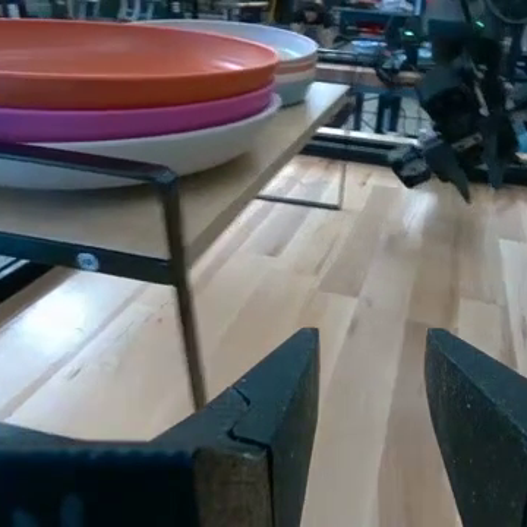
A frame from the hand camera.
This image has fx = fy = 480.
Q: Is 0.2m more than the distance from the fingertips to the purple plate at 15,125? (yes/no)
A: yes
Q: Where does the round terracotta plate at 90,53 sit, left or right, with respect to the gripper? Use a full sentence.
A: Horizontally, the round terracotta plate at 90,53 is offset from the gripper to the left.
Q: How much farther forward along the approach axis is the round terracotta plate at 90,53 than the fingertips in meters? Use a full sentence.
A: Along the gripper's pointing direction, the round terracotta plate at 90,53 lies ahead of the fingertips by 0.235m.
Q: I'm the arm. In my wrist camera, how far is the round terracotta plate at 90,53 above or below where I'm pointing in meters? Use a full sentence.
A: On the wrist cam picture, the round terracotta plate at 90,53 is away from where the fingers aim, vertically, by 0.082m up.
